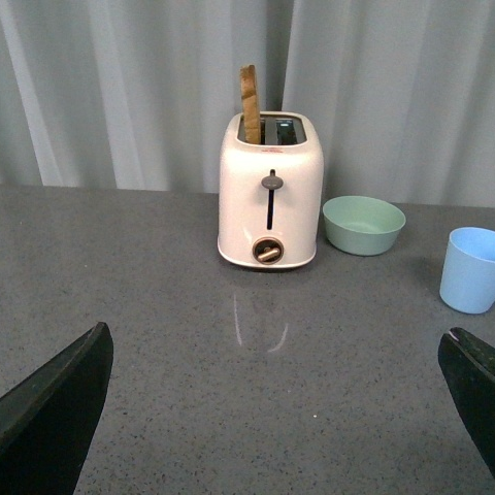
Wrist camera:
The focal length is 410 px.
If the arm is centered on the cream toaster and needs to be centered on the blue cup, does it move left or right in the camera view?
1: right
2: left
1
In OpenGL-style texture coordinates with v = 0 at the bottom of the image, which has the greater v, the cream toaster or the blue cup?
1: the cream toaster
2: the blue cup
1
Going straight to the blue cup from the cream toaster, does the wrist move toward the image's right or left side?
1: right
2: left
1
